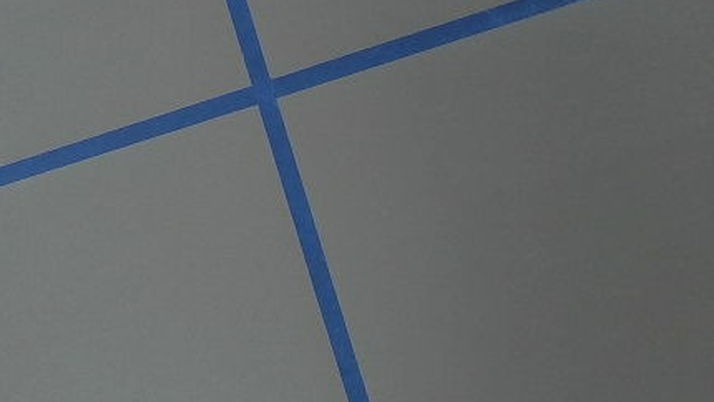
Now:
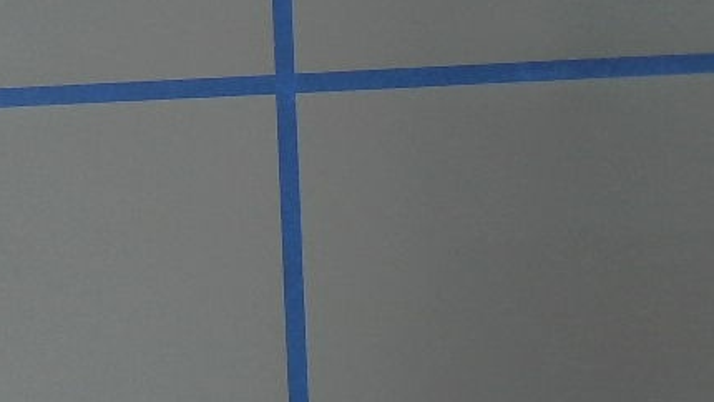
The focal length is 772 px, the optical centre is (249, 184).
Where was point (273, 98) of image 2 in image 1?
[255, 109]
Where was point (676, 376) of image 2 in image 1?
out of view
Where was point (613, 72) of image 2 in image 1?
out of view
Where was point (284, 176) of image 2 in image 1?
[286, 182]
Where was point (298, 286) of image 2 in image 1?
[327, 285]
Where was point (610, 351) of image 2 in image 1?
[652, 271]
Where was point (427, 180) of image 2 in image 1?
[426, 149]
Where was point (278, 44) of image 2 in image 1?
[246, 55]
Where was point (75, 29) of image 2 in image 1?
[50, 92]
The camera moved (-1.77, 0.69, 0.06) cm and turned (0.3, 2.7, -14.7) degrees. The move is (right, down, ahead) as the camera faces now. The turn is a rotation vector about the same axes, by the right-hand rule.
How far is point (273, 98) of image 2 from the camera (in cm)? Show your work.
In image 1: (255, 109)
Lens distortion: small
Corrected for the turn = (255, 109) rotated by (-0.3, -2.7, 14.7) degrees = (237, 112)
Shift in x = 237 - 273 = -36 px
Pixels from centre = 237 - 249 = -12 px
Depth = (focal length · move right - pixels from centre · move ahead) / shift = (772 · (-1.77) - (-12) · 0.06) / (-36) = (-1366.44 - (-0.72)) / (-36) = -1365.72 / (-36) = 37.9 cm
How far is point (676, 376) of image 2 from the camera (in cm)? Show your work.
In image 1: out of view, so can't triangulate
Estimated depth ≈ 37.5 cm
